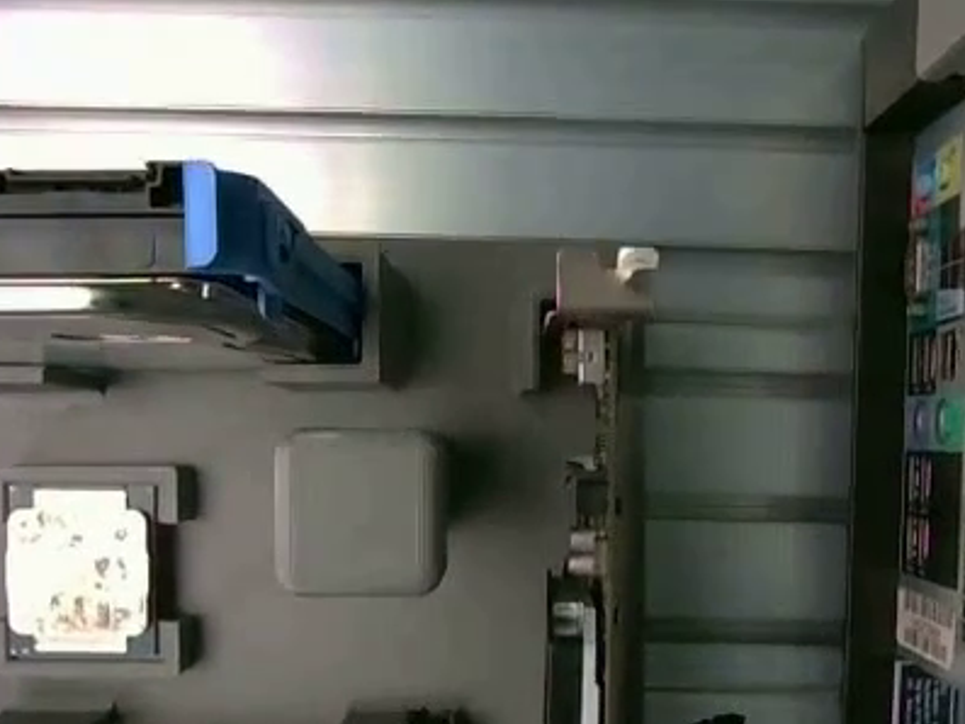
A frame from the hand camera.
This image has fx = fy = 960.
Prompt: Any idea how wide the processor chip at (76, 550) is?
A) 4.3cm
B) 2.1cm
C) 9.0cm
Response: A)

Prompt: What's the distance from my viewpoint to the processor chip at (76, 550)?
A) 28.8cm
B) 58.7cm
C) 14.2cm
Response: A)

